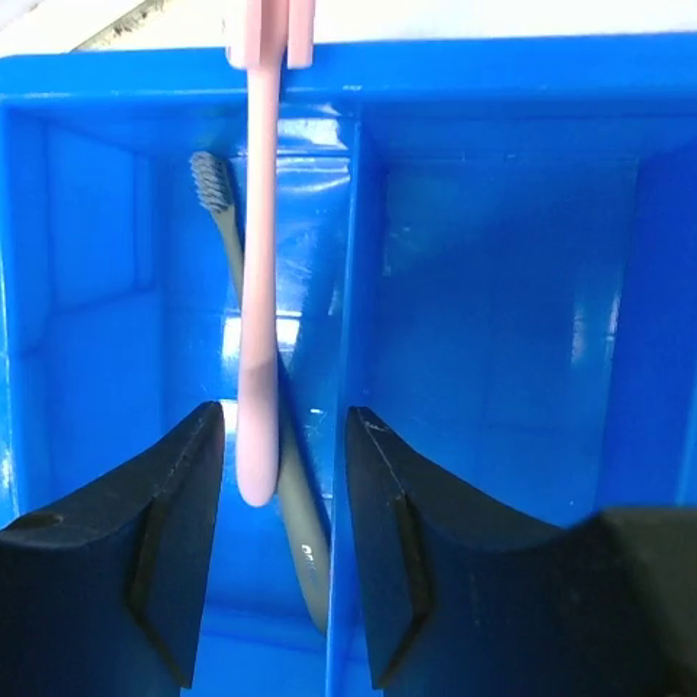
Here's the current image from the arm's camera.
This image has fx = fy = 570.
1. State the lateral offset of the blue bin located at (520, 233) with respect to the gripper tips. Report lengths in cm. Positive means right.
7.7
2. Lateral shift needed to align the end effector with the pink toothbrush located at (259, 25)? Report lengths in cm. Use signs: + is right.
-0.3
3. Question for the scene: gripper goes 12 cm ahead in its facing direction — is the blue bin located at (520, 233) still beyond it?
nope
4. How far to go forward till I'm level with the pink toothbrush located at (259, 25)? Report lengths in cm.
2.9
